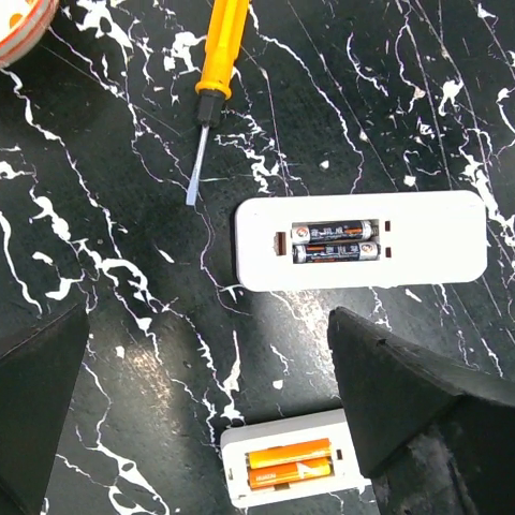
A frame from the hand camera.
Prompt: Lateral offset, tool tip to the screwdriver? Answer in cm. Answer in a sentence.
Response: Taken left-right from the claw, the screwdriver is located 1.1 cm to the right.

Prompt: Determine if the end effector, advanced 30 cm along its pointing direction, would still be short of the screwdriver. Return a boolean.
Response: False

